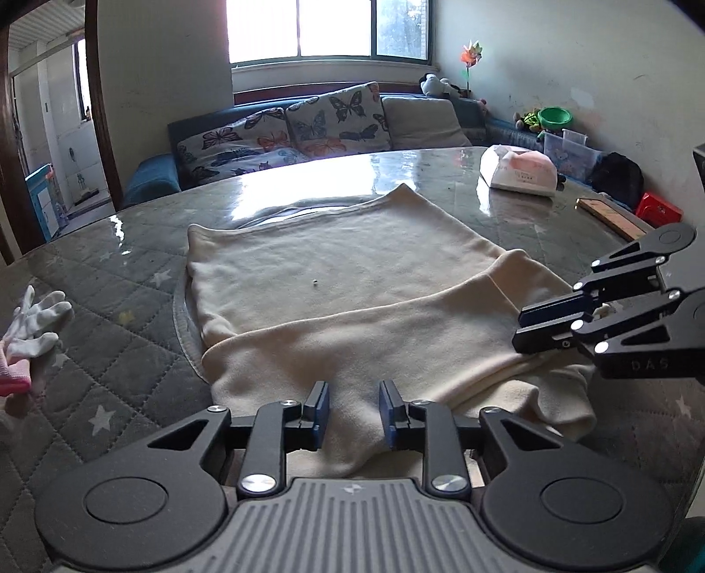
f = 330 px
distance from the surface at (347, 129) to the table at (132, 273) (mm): 1791
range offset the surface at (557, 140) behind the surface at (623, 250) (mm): 1479
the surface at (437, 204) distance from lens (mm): 407
